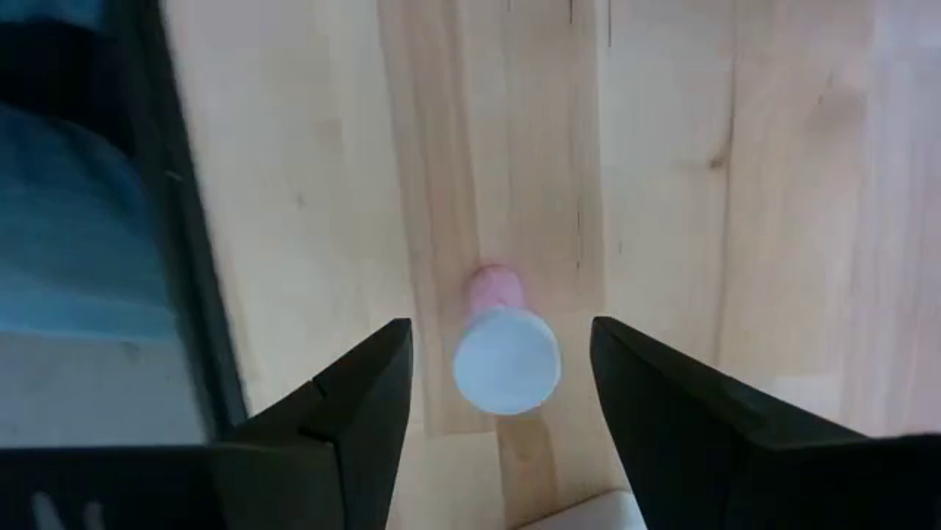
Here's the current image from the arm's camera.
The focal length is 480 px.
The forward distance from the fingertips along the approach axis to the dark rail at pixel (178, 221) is 7 centimetres.
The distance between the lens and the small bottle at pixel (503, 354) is 12 centimetres.
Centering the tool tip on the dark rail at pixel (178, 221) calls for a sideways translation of 12 centimetres left.
